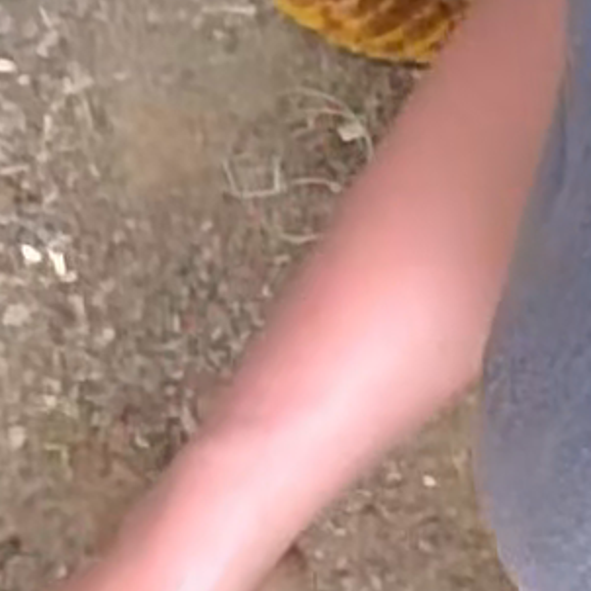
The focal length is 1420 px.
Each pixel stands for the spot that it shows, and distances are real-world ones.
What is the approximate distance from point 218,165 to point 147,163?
31 mm

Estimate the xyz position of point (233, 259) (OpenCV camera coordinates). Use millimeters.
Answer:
(-26, -16, 608)

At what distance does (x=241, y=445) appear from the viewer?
0.39 metres

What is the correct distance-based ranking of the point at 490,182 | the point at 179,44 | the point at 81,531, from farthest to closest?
the point at 179,44, the point at 81,531, the point at 490,182

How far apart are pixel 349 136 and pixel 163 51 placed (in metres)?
0.09

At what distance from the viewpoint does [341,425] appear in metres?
0.39

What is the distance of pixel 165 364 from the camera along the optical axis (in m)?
0.59

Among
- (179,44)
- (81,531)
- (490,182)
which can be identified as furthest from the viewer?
(179,44)

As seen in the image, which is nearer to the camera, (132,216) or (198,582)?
(198,582)

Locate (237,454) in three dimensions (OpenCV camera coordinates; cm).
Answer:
(-1.5, 4.3, 39.2)

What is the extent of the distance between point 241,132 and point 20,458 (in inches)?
6.39

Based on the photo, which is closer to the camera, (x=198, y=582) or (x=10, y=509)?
(x=198, y=582)

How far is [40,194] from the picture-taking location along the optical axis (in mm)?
615

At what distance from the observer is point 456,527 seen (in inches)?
22.64

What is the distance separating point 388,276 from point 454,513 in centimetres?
22.3

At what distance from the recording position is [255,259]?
0.61m

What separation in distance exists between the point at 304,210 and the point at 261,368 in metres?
0.22

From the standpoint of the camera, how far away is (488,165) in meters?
0.37

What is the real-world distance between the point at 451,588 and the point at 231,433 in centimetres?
20.3

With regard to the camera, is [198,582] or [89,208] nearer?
[198,582]

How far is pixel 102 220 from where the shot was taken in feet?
2.02

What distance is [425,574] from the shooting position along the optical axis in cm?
56.8

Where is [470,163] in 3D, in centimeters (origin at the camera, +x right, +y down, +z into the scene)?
(4.6, -3.5, 37.2)
